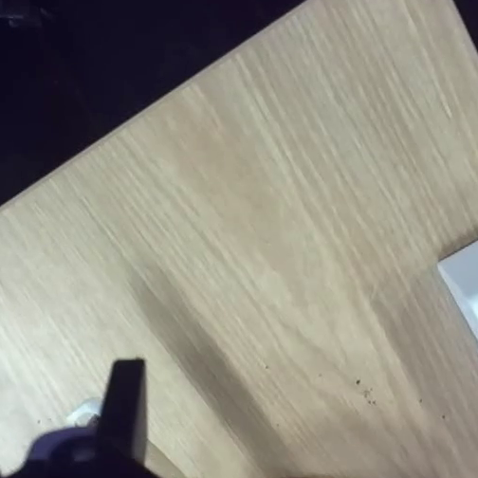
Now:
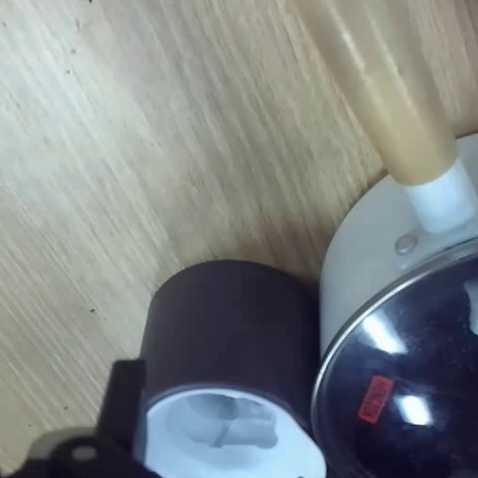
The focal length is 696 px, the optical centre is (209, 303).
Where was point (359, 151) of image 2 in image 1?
out of view
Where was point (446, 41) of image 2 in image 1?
[226, 442]
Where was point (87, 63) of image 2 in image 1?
out of view
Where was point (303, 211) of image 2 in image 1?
out of view
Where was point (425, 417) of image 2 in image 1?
out of view
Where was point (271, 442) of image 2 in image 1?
out of view
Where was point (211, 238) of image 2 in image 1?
out of view
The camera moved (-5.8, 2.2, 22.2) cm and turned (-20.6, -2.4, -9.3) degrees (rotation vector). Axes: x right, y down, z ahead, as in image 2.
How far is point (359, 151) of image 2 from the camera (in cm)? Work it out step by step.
In image 1: out of view, so can't triangulate
Depth ≈ 29.5 cm
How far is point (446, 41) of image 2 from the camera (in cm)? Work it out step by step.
In image 1: (226, 442)
Lens distortion: small
Without the rotation = (226, 442) rotated by (20.6, 2.4, 9.3) degrees = (253, 193)
Shift in x = 253 - 446 = -193 px
Pixels from centre = 253 - 209 = 44 px
Depth = (focal length · move right - pixels from centre · move ahead) / shift = (696 · (-5.8) - 44 · 22.2) / (-193) = (-4036.8 - 976.8) / (-193) = -5013.6 / (-193) = 26.0 cm
